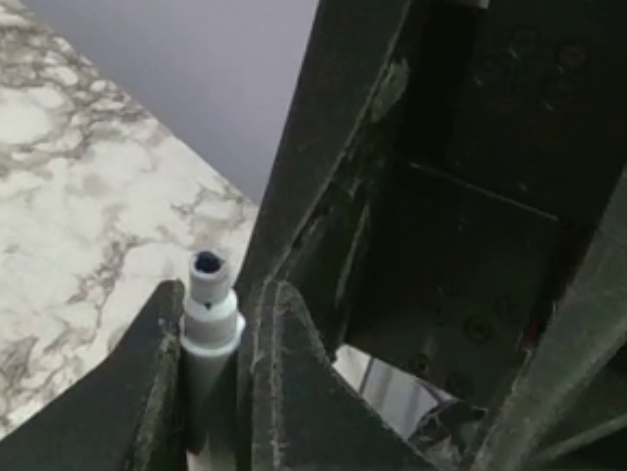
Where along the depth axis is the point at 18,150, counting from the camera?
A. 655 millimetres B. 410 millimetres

A. 655 millimetres

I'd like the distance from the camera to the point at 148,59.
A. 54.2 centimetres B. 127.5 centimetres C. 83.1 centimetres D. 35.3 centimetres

C. 83.1 centimetres

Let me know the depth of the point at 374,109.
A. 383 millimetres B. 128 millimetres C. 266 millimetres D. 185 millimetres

D. 185 millimetres

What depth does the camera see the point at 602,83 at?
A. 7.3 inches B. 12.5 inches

A. 7.3 inches

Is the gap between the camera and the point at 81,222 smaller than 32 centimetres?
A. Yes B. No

B. No

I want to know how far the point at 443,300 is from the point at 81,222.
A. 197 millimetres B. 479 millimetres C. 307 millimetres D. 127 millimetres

B. 479 millimetres

